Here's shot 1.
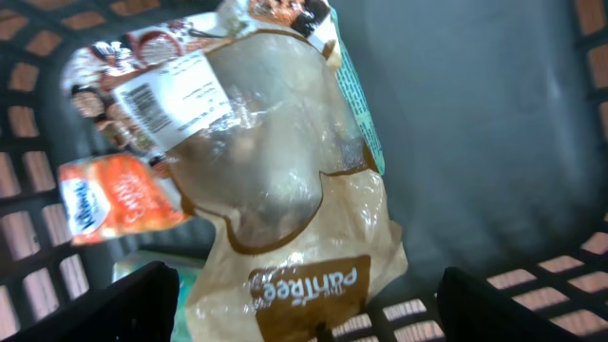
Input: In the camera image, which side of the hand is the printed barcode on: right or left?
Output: left
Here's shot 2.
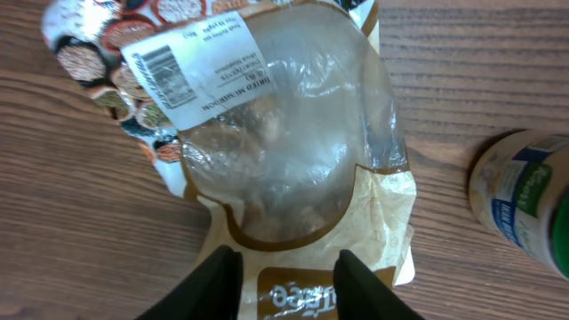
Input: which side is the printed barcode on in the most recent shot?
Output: left
